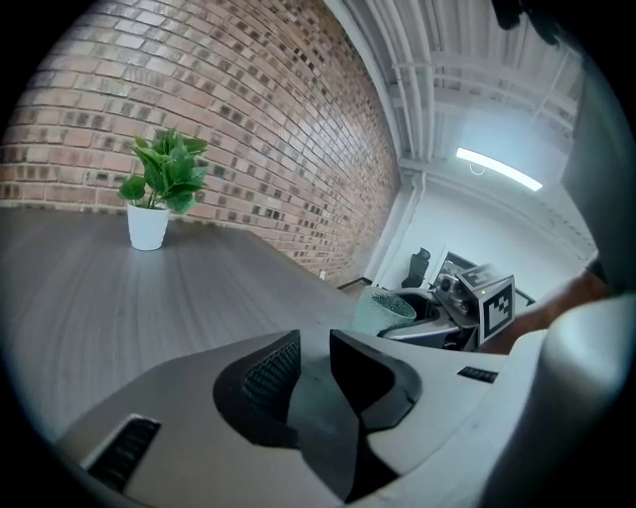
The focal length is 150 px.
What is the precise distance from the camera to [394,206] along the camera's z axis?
2884 millimetres

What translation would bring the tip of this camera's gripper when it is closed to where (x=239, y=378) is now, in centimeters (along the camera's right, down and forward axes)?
(-4.1, 0.1, -6.1)

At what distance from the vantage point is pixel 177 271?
0.231 meters

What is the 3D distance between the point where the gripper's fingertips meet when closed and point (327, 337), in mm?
164

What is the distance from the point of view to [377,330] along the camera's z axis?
0.488ft

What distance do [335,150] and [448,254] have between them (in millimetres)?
2907

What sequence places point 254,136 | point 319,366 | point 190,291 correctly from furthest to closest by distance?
point 254,136 → point 190,291 → point 319,366

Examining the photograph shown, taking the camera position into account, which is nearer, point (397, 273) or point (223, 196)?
point (223, 196)

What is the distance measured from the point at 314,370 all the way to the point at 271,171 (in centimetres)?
82.3

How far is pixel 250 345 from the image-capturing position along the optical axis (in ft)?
0.255

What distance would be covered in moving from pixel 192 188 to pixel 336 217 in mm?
1224

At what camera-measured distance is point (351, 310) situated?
0.368 m

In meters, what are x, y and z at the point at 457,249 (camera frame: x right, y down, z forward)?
(2.652, -0.076, 2.231)

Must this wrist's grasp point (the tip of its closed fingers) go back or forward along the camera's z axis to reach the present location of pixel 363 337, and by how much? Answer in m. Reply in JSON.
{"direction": "back", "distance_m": 0.025}

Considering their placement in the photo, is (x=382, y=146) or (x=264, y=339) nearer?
(x=264, y=339)

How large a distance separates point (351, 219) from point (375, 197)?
66.2 cm

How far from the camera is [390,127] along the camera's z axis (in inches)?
56.14

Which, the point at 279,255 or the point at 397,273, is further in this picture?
the point at 397,273

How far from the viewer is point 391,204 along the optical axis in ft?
9.009

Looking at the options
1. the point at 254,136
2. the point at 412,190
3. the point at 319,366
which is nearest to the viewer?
the point at 319,366

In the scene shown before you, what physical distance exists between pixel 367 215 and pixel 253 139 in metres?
1.727

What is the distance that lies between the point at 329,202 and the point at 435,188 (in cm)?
263.3

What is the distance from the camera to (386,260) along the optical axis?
111.16 inches

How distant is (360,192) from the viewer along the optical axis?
154.1 centimetres

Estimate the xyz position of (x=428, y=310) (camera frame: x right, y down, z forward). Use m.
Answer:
(0.165, 0.084, 0.185)

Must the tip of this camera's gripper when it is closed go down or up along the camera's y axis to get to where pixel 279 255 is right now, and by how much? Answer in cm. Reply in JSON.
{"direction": "up", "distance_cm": 4.6}

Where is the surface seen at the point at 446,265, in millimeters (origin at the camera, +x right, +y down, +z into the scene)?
(2539, 235, 2411)
